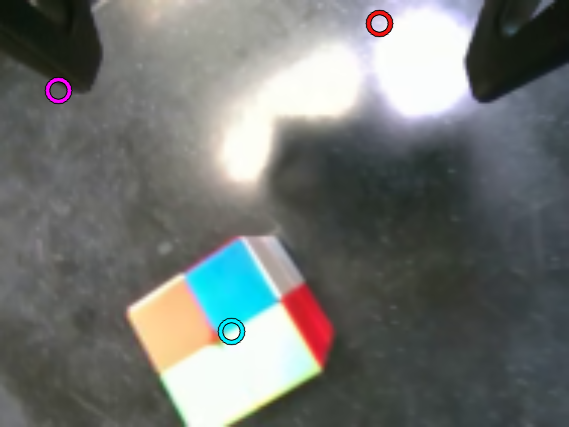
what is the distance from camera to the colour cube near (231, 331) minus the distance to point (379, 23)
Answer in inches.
Roughly -1.6 inches
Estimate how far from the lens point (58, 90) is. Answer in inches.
Roughly 7.8 inches
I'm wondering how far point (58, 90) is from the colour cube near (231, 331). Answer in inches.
Roughly 6.2 inches
